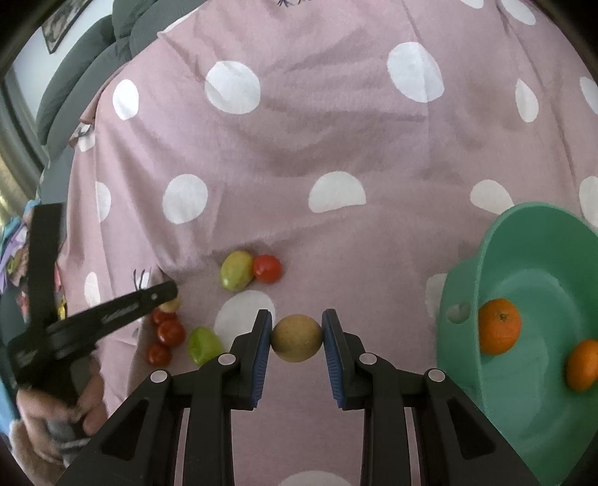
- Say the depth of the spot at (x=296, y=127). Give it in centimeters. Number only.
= 22.2
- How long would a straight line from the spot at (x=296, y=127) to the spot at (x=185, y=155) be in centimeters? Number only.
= 15.3
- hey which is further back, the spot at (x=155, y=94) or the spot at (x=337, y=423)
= spot at (x=155, y=94)
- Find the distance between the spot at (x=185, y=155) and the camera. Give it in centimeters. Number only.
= 25.9
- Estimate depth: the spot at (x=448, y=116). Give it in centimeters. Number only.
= 18.4
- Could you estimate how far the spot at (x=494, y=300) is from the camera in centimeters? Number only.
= 12.0
